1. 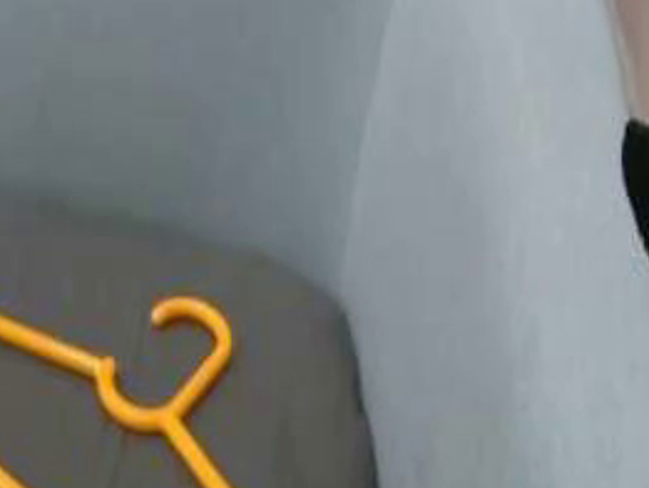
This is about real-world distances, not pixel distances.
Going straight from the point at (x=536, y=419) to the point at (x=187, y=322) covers 11.1 inches.
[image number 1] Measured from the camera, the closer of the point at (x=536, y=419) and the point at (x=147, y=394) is the point at (x=536, y=419).
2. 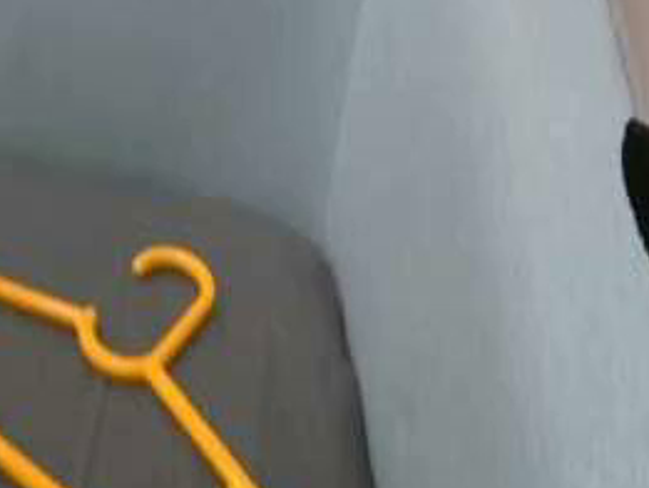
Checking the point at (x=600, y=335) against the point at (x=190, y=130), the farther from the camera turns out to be the point at (x=190, y=130).
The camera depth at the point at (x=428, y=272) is 18.6 inches.
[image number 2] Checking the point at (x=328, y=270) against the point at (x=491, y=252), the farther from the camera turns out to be the point at (x=328, y=270).
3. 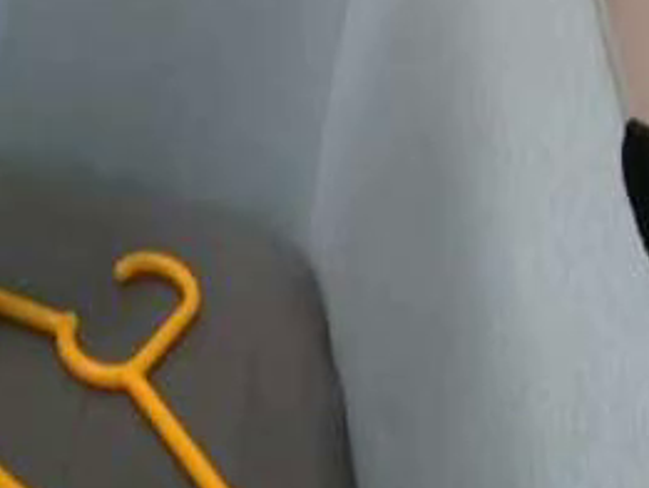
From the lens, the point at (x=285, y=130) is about 27.1 inches away.
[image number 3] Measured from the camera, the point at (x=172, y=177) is 27.5 inches away.
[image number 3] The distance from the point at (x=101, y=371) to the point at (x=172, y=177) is 9.6 inches.
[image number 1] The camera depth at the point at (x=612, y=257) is 15.9 inches.
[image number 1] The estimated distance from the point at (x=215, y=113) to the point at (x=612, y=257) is 15.0 inches.
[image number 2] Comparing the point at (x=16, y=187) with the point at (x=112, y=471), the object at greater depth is the point at (x=16, y=187).
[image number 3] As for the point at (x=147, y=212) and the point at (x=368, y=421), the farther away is the point at (x=147, y=212).
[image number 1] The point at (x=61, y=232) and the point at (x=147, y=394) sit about 6.3 inches from each other.
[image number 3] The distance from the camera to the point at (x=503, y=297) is 14.7 inches.
